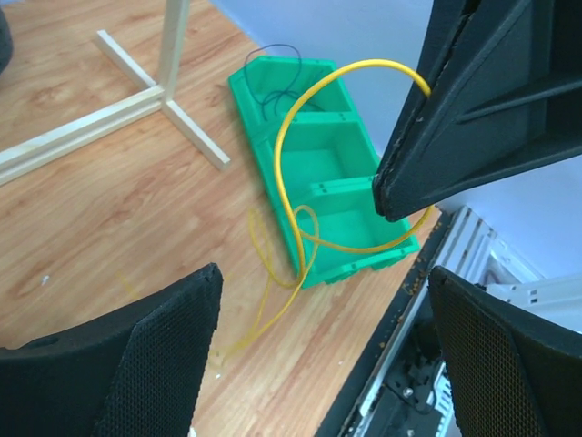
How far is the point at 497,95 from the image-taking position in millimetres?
119

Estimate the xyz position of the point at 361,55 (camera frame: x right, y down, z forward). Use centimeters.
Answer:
(12.7, -29.2, 69.5)

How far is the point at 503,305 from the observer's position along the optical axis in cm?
9.9

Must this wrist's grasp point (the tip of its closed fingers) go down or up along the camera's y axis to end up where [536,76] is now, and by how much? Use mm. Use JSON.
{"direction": "up", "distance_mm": 67}

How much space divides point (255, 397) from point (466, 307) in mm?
424

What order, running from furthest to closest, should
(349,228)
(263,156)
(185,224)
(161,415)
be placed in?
(349,228) → (263,156) → (185,224) → (161,415)

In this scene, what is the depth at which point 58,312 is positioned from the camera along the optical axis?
1.452 feet

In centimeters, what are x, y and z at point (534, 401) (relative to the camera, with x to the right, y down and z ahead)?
(4.6, 3.5, 6.9)

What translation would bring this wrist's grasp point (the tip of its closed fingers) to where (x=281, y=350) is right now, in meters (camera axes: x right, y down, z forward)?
(-0.024, 0.150, 0.359)

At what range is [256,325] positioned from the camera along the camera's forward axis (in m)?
0.512

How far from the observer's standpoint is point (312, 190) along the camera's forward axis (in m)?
0.541

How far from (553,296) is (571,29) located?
1.230ft

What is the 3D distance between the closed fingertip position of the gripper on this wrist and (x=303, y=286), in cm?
38.7

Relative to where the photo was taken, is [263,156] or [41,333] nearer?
[41,333]

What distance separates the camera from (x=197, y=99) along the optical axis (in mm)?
639

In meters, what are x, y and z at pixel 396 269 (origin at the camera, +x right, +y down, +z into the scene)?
(0.175, 0.085, 0.633)

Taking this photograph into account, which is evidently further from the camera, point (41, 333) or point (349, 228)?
point (349, 228)

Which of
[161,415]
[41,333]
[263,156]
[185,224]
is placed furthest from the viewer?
[263,156]

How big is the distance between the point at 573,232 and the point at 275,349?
1.871ft

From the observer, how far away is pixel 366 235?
63.7 centimetres

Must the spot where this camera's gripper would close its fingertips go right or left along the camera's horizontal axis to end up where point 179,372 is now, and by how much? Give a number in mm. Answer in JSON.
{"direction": "left", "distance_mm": 43}

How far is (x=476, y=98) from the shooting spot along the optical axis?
0.116m

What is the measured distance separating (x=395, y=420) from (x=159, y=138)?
0.513 m

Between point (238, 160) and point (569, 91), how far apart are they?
1.720 feet

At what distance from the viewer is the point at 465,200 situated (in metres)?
0.766

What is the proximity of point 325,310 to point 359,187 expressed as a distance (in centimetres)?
18.6

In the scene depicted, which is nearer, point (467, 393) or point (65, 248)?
point (467, 393)
